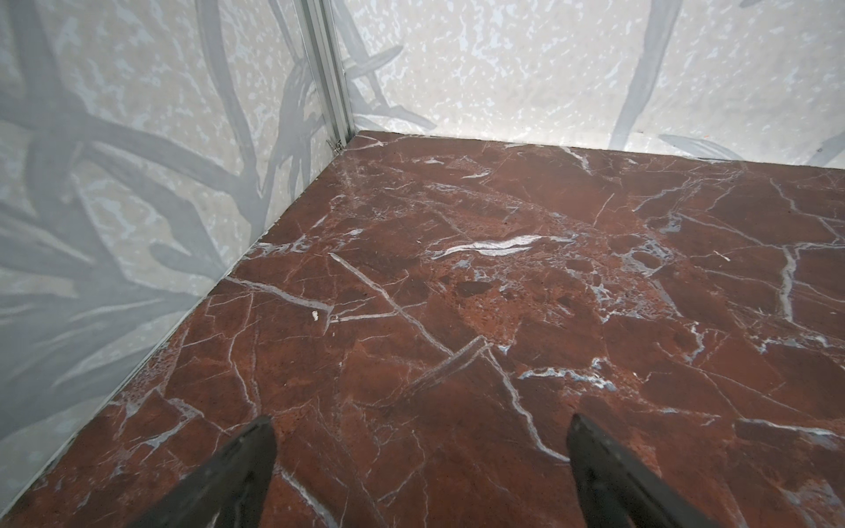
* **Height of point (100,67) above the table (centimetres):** 13.4
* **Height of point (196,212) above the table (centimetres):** 1.9
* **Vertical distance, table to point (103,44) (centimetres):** 14.4
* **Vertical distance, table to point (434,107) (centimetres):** 2.0
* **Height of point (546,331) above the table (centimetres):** 0.0
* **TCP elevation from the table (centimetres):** 7.8
